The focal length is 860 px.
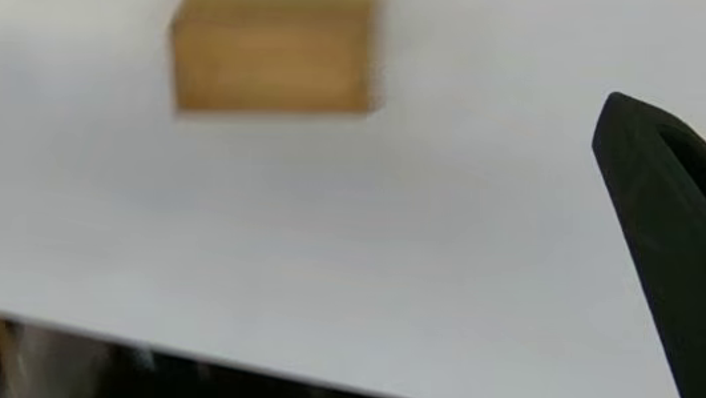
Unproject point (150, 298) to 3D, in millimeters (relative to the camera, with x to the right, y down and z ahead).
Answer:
(-76, 37, 314)

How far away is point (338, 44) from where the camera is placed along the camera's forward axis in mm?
249

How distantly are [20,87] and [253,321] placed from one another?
119 mm

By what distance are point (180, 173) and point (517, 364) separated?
0.136 m

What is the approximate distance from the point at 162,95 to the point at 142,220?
0.155ft

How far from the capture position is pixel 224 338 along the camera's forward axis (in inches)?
12.58

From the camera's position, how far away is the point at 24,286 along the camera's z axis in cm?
31.2

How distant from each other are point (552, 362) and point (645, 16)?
12.1 cm

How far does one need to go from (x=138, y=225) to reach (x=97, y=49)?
0.065 m

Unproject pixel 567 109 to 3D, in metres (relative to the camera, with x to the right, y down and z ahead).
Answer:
(0.066, -0.029, 0.291)

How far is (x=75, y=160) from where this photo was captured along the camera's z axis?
0.295 m

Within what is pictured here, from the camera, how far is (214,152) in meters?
0.296

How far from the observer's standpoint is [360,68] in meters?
0.251

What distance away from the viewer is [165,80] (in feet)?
0.939

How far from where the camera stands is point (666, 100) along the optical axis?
290 millimetres

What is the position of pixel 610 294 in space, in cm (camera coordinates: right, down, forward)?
(8.4, 3.2, 31.1)

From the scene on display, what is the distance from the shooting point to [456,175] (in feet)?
0.978

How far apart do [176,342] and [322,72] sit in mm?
128
